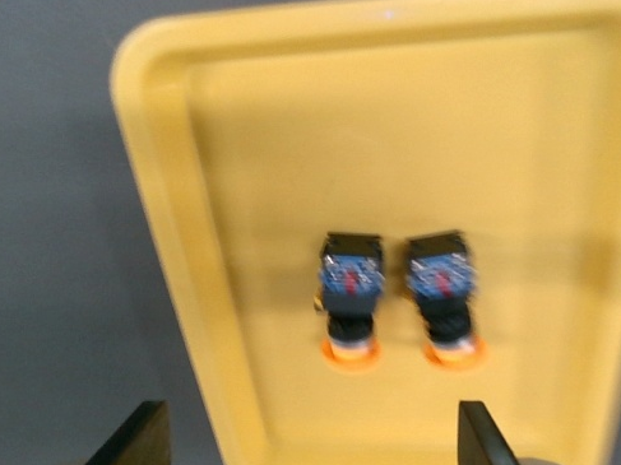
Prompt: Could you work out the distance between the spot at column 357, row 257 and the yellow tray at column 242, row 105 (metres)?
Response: 0.104m

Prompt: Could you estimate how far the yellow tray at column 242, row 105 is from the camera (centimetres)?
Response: 27.2cm

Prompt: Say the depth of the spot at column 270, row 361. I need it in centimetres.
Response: 34.9cm

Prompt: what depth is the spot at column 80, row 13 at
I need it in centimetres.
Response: 26.6cm

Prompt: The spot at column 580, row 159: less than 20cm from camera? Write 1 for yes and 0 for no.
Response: 0

